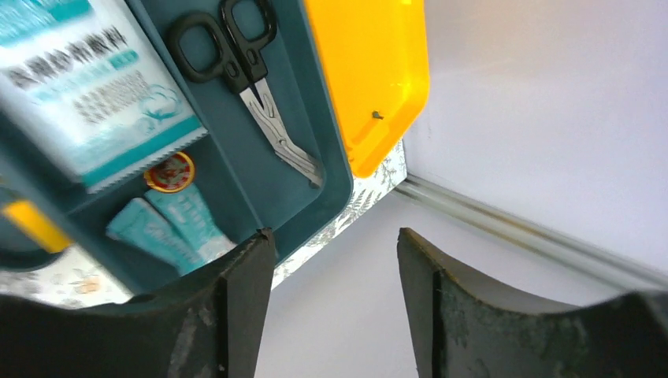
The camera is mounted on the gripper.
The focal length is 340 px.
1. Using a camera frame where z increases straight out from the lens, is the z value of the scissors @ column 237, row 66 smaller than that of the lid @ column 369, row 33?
yes
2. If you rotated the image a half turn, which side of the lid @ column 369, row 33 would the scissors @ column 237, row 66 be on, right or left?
right
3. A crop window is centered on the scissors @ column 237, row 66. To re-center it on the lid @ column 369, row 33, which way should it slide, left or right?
right
